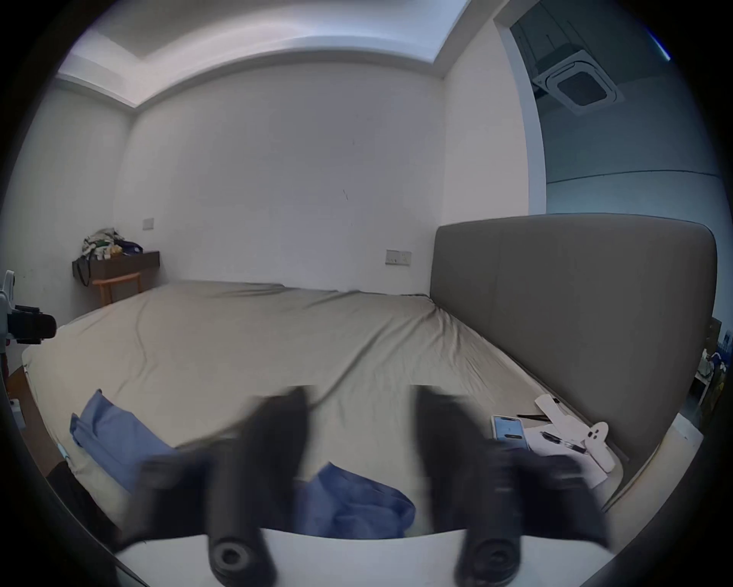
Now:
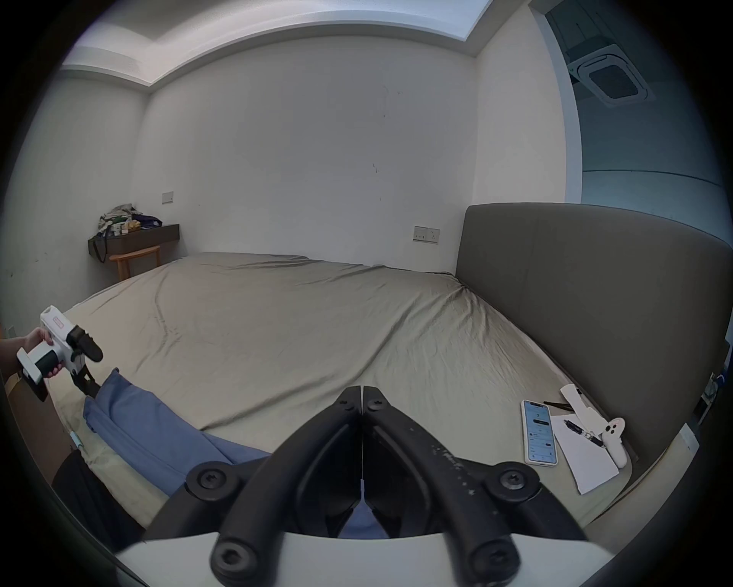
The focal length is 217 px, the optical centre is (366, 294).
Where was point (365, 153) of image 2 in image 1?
[337, 180]
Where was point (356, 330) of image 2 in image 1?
[324, 355]
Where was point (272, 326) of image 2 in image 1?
[244, 354]
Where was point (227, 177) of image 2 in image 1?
[206, 206]
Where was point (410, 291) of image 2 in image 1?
[382, 314]
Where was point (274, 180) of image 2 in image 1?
[250, 209]
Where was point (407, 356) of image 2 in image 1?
[373, 378]
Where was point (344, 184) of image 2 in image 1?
[317, 212]
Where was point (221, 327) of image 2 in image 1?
[196, 354]
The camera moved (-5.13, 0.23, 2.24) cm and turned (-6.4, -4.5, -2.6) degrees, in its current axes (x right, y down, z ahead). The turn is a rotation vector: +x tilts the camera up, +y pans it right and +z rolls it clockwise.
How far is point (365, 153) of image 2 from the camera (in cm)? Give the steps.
In image 1: (337, 180)
Lens distortion: too large to triangulate
Depth by eye ≈ 121.3 cm
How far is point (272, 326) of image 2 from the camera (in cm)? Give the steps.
In image 1: (244, 354)
Lens distortion: too large to triangulate
Depth by eye ≈ 58.6 cm
